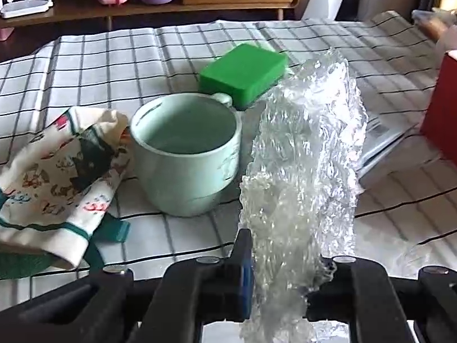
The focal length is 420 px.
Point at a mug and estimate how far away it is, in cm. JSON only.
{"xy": [186, 136], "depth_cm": 34.9}
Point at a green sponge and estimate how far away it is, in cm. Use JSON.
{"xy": [249, 70], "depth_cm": 48.1}
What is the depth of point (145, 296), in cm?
8.4
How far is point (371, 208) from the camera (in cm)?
35.9
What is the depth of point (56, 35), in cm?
161.6
